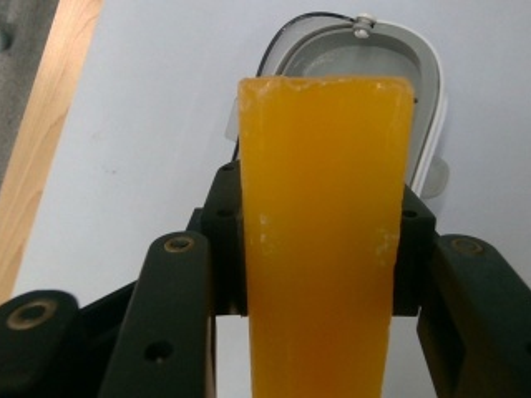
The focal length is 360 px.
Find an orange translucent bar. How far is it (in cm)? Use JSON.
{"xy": [326, 125], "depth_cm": 6.9}
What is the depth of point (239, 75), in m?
0.24
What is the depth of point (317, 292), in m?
0.08
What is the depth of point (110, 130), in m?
0.26
